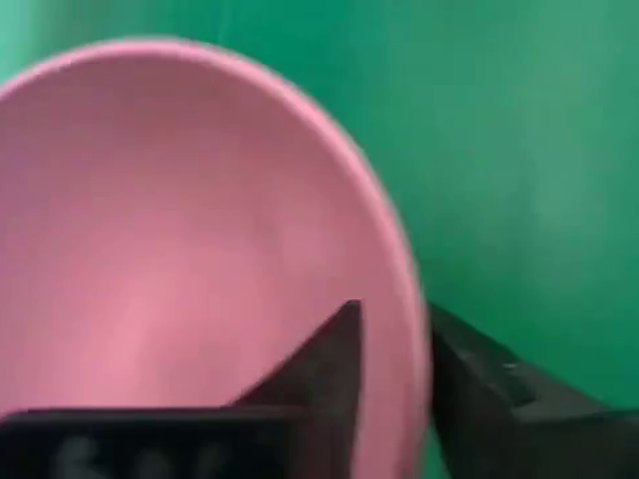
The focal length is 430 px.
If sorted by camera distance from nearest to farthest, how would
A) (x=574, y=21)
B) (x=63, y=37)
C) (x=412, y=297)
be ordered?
1. (x=412, y=297)
2. (x=574, y=21)
3. (x=63, y=37)

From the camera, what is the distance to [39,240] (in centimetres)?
13.5

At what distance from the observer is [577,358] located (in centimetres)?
13.3

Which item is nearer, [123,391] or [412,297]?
[412,297]

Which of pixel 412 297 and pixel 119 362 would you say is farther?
pixel 119 362

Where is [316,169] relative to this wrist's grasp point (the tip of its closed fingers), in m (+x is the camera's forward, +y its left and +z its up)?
(0.003, 0.019, 0.038)

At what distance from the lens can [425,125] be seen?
6.20 inches

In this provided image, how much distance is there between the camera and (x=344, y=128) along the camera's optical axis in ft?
0.55

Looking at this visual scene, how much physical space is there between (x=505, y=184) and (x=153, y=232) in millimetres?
119

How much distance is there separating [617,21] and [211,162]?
0.14 metres

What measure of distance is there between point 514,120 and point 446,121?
0.02 meters

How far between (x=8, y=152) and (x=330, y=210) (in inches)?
3.40

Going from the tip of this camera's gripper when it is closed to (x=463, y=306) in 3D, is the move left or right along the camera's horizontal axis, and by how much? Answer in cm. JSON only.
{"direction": "right", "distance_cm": 3.2}

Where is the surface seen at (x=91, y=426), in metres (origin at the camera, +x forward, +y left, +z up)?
(0.037, 0.019, -0.016)

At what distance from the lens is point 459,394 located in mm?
71

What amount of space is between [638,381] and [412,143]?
10.9cm

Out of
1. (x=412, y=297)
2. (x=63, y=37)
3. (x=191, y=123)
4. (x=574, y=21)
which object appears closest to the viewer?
(x=412, y=297)

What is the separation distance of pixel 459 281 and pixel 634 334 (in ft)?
0.18

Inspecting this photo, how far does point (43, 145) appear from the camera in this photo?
0.12 m

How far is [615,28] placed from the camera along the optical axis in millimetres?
140

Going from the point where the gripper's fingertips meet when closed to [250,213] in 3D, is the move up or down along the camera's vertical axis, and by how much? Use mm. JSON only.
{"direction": "up", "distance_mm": 28}

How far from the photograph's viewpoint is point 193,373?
147 millimetres

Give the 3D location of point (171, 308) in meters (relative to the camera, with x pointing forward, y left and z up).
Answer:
(0.147, 0.049, -0.023)

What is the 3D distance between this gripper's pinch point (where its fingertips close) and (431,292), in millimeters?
47

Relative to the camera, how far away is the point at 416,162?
0.515 feet

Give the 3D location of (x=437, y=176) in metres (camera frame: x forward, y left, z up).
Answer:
(0.154, -0.043, 0.023)

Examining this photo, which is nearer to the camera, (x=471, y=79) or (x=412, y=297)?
(x=412, y=297)
